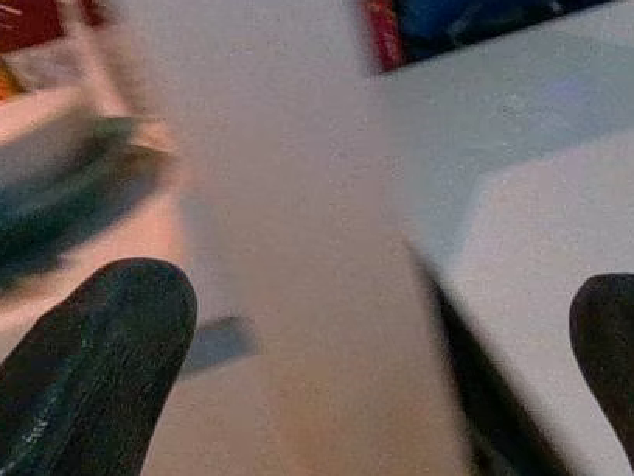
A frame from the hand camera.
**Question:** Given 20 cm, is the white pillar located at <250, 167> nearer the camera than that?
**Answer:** nope

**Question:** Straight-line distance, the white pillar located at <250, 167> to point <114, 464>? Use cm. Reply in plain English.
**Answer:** Straight-line distance, the white pillar located at <250, 167> to point <114, 464>: 22.9 cm.

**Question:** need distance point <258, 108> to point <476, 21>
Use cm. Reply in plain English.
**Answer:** The direct distance between point <258, 108> and point <476, 21> works out to 73.0 cm.

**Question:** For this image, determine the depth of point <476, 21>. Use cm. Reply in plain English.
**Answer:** Point <476, 21> appears at a camera distance of 91.7 cm.

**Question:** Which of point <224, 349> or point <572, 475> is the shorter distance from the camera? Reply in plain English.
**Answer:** In the comparison between point <224, 349> and point <572, 475>, the closer to the camera is point <572, 475>.

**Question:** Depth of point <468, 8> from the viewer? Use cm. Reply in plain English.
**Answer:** Measured from the camera, point <468, 8> is 90.7 cm away.

